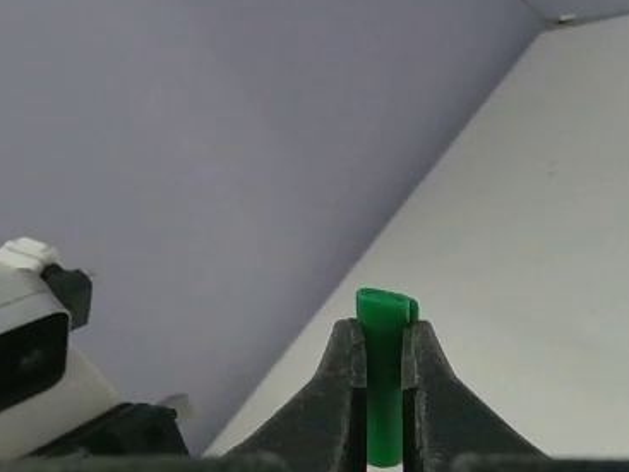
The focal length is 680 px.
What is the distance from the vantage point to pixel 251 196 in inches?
31.32

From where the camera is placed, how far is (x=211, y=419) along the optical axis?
816mm

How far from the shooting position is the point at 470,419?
0.09m

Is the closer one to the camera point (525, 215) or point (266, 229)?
point (525, 215)

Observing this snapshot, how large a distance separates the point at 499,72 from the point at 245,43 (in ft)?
1.10

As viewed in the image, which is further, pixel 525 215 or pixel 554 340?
pixel 525 215

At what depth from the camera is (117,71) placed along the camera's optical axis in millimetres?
734

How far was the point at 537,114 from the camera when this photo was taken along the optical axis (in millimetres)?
700

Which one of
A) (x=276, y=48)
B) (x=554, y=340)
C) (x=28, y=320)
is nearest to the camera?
(x=28, y=320)

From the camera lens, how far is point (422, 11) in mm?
825

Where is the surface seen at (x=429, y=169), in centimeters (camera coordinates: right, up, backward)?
(14.8, 8.6, -86.0)

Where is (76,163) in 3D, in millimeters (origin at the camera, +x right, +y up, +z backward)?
(-246, 74, -735)

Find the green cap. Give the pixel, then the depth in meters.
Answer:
(381, 400), 0.120 meters

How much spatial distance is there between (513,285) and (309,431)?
18.82 inches

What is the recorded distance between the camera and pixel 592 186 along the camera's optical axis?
21.15 inches

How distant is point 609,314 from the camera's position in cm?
42.9

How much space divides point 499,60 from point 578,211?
1.301 ft

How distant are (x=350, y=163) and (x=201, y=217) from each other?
189 millimetres
